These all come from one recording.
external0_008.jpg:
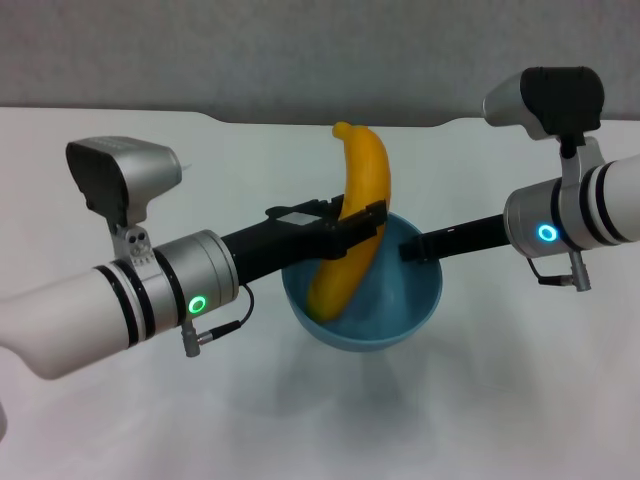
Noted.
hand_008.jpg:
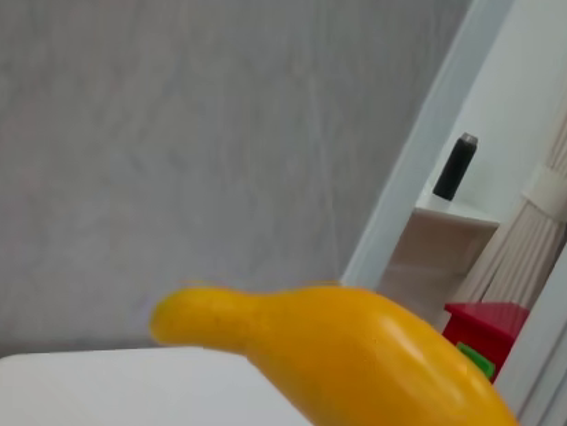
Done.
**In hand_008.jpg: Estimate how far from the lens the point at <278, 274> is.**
75.8 cm.

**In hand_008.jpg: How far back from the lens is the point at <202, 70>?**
57.6 cm.

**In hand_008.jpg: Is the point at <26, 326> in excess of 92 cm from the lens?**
No.

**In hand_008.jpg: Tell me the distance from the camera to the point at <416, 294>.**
191.7 cm.

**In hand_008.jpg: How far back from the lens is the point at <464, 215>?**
188.9 cm.

